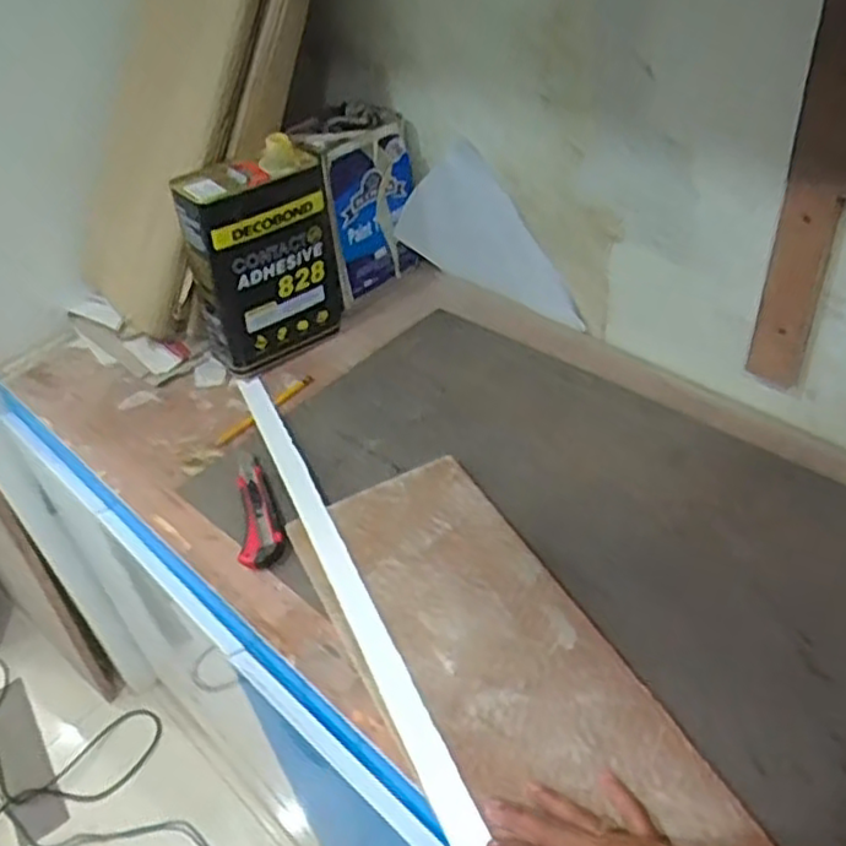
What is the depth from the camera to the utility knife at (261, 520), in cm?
88.0
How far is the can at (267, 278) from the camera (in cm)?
105.0
